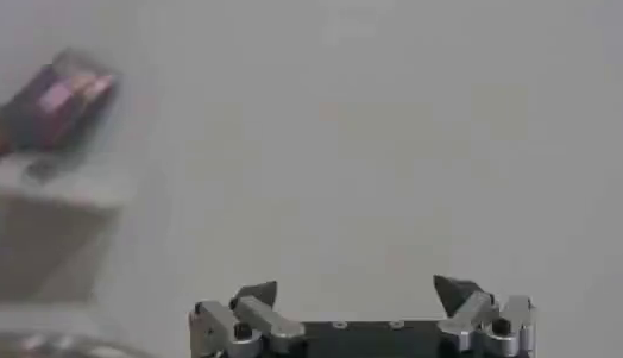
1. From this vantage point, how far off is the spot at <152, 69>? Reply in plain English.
From the lens, the spot at <152, 69> is about 0.903 m away.
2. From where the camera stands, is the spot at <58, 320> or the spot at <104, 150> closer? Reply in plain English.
Of the spot at <58, 320> and the spot at <104, 150>, the lower depth value goes to the spot at <58, 320>.
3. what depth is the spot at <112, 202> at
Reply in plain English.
From the viewpoint of this photo, the spot at <112, 202> is 0.854 m away.
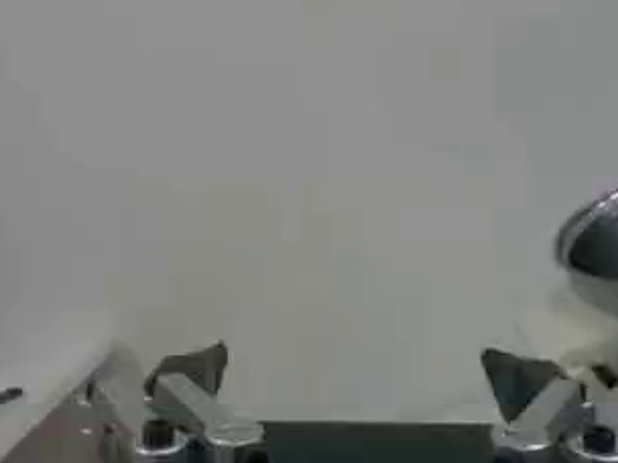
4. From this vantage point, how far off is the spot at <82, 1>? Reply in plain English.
From the lens, the spot at <82, 1> is about 0.689 m away.
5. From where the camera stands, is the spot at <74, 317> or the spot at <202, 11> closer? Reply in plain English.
Of the spot at <74, 317> and the spot at <202, 11>, the lower depth value goes to the spot at <202, 11>.
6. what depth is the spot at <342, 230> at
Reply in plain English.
From the viewpoint of this photo, the spot at <342, 230> is 0.709 m away.
